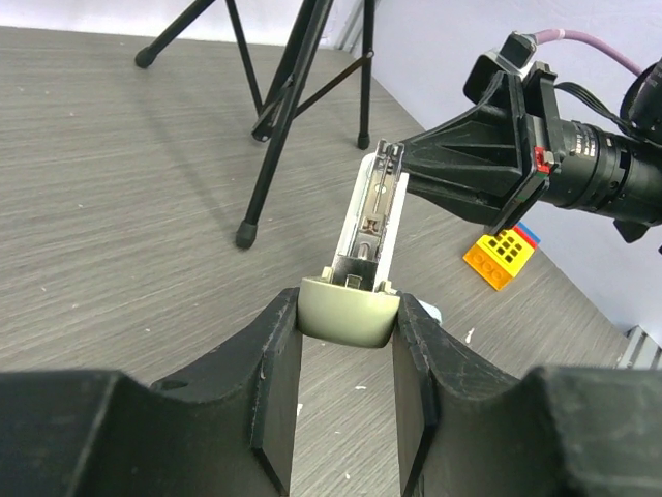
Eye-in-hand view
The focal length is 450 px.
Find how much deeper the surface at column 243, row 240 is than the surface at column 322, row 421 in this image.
0.072 m
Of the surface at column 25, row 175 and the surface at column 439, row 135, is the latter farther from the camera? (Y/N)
N
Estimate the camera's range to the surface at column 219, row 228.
0.442 m
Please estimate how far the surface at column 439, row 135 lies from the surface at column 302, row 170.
0.298 m
